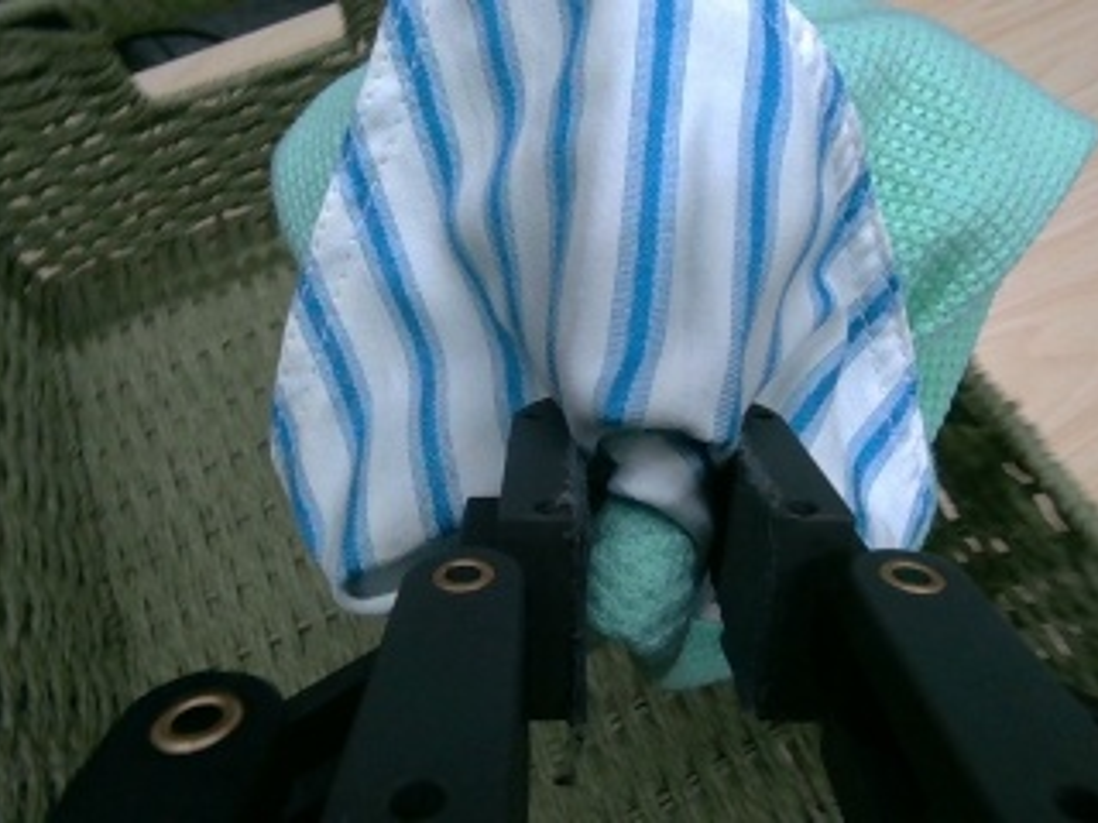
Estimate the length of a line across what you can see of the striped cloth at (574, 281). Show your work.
True size ≈ 8.2 cm
Opposite edges: (290, 318), (886, 242)
Apparent size = √((886 - 290)² + (318 - 242)²) = 601 px
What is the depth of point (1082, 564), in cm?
16.2
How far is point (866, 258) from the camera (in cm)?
9.8
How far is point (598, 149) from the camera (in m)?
0.083
